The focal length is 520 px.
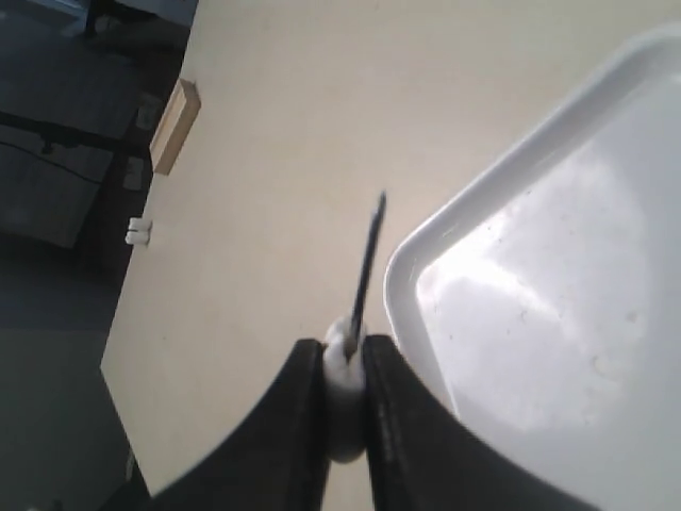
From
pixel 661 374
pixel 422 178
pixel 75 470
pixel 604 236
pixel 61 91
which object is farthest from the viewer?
pixel 61 91

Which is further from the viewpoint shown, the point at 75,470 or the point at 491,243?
the point at 75,470

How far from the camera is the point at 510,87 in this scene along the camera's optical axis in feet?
0.863

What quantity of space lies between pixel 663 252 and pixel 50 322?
1.617 meters

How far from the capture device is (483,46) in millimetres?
283

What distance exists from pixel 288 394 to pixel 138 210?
1.796m

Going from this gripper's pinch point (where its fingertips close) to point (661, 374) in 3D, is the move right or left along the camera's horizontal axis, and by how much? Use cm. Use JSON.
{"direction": "right", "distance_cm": 11.0}

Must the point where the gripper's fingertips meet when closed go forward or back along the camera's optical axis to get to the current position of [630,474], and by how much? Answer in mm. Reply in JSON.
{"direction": "forward", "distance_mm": 66}

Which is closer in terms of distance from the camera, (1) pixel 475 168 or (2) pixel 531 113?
(2) pixel 531 113

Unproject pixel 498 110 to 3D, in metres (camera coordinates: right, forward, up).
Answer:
(0.081, 0.267, 0.062)

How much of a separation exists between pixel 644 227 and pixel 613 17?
0.307ft

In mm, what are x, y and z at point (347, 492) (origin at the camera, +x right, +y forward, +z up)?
(5, 306, -150)

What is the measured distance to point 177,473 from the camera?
50.2 cm

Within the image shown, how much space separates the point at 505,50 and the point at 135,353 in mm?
585

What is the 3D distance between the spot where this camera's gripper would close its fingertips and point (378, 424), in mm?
31

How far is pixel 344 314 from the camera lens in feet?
1.110

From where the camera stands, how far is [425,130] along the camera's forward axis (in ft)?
1.012

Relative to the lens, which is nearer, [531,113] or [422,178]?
[531,113]

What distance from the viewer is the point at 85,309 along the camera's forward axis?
1.601 metres

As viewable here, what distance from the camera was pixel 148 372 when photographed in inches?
24.41

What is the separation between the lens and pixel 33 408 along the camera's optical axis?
1.439 meters

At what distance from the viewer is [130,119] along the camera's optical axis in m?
1.742

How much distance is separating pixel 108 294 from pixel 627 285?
1.757 m

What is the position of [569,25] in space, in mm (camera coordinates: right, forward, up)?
(106, 242, 95)

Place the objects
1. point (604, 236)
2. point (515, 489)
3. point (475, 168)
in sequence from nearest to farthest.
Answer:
1. point (515, 489)
2. point (604, 236)
3. point (475, 168)

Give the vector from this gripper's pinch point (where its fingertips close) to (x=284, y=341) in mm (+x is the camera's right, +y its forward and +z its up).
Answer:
(-42, 272, -47)

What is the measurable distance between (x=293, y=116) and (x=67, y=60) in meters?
1.571
